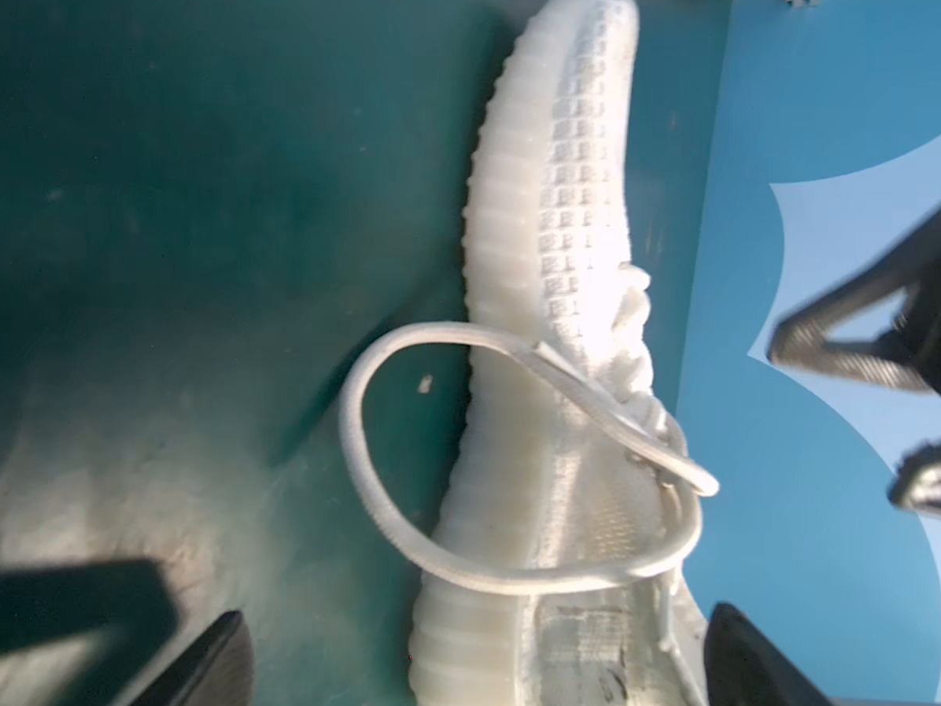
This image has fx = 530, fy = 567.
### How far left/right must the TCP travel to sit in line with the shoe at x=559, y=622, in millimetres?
Right 23 mm

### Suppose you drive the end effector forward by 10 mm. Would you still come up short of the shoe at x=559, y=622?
Yep

